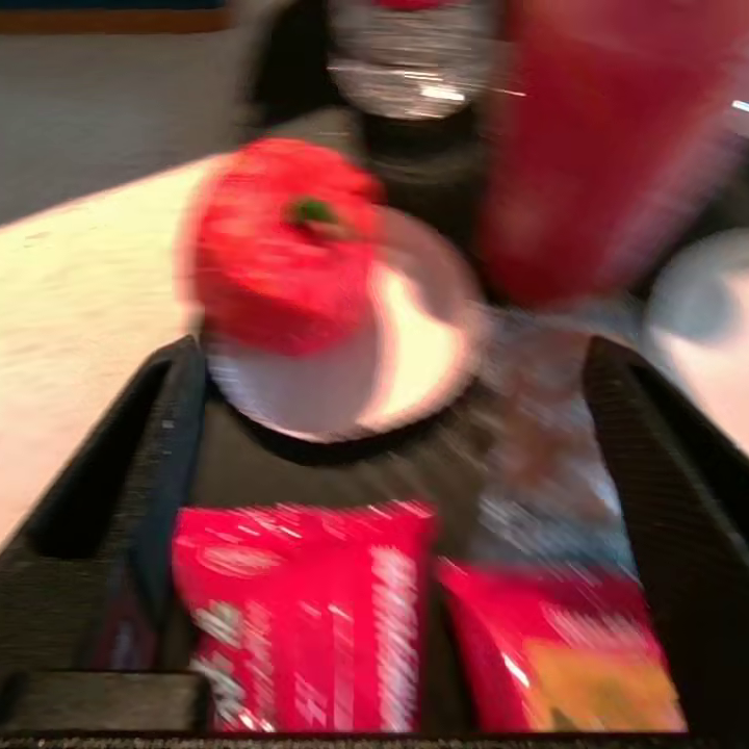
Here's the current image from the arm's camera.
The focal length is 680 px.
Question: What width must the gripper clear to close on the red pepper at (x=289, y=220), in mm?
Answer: 64 mm

